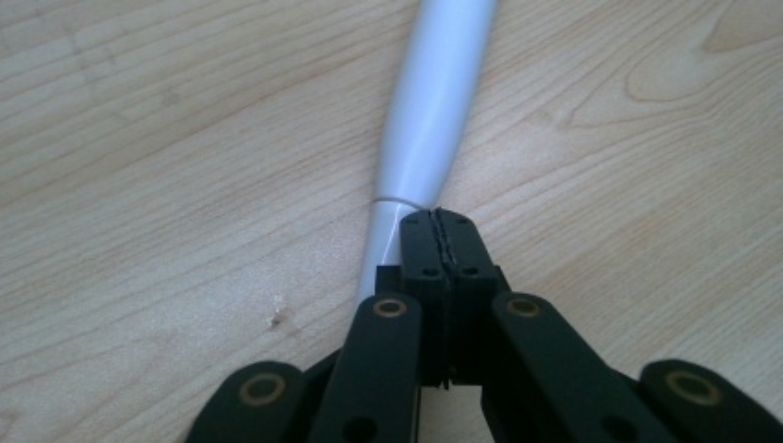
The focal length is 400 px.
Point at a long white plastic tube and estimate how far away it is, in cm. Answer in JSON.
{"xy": [449, 35], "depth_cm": 12.2}
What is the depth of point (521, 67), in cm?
14.5
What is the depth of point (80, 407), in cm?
10.3
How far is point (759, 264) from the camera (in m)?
0.132
